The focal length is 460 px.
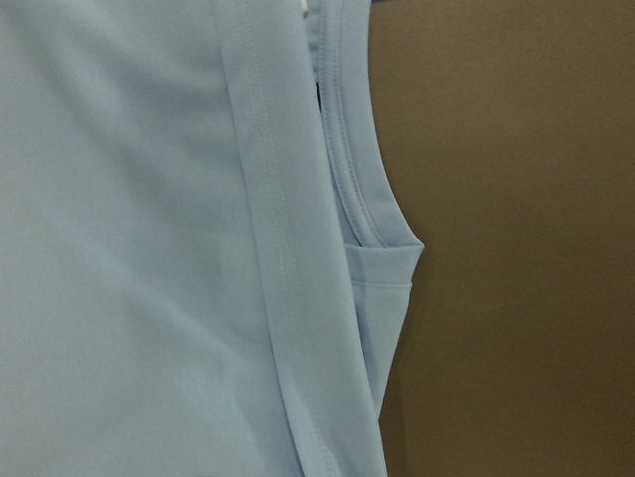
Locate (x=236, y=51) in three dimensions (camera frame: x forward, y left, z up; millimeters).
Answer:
(239, 43, 97)

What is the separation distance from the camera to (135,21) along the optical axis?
249mm

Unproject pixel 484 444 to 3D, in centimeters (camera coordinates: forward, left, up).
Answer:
(20.9, -7.6, -9.5)

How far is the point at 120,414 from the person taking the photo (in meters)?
0.235

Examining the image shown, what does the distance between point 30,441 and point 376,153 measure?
23.6cm

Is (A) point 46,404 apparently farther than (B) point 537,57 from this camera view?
Yes

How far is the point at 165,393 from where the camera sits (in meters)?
0.232

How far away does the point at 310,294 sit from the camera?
223mm

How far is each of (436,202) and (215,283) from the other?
0.117 m

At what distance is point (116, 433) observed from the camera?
23.5cm

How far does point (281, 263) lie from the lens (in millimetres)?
227

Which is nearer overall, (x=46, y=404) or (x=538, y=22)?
(x=538, y=22)

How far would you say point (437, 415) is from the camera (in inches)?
8.39

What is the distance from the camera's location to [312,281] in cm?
22.4

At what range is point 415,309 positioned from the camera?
0.218 metres

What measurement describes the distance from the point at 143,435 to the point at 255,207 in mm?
129

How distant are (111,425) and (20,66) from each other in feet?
0.675

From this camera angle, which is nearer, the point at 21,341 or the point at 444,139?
the point at 444,139

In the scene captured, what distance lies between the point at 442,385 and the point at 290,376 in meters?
0.072

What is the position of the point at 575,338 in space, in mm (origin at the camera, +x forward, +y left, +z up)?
(206, -116, -46)

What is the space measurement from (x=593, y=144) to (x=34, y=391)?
308mm
